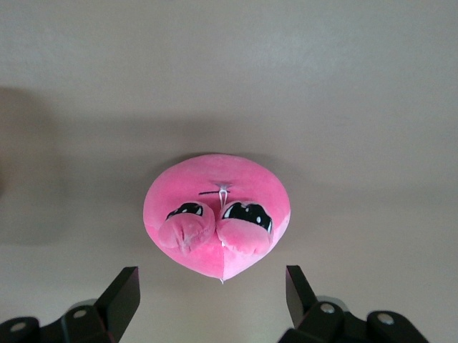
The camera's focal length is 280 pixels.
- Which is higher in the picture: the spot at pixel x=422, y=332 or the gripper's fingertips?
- In the picture, the gripper's fingertips appear higher than the spot at pixel x=422, y=332.
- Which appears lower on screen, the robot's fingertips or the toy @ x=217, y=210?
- In the photo, the robot's fingertips appear lower than the toy @ x=217, y=210.
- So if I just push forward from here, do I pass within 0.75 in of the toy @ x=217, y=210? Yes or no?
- yes
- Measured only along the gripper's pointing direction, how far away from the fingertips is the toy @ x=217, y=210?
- About 117 mm along the axis.
